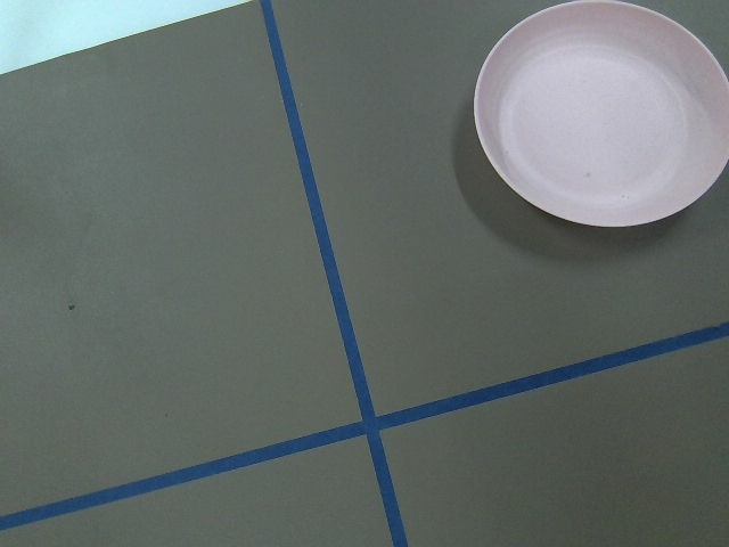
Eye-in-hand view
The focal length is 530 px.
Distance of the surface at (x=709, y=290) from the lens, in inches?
15.7 in.

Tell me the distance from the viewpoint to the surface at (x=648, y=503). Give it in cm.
The camera is 36.9 cm from the surface at (x=648, y=503).

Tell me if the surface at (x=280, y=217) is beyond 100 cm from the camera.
no

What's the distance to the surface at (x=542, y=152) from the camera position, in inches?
Somewhere near 17.0 in.

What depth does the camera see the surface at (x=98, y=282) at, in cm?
43.5 cm.

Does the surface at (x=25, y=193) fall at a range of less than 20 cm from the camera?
no

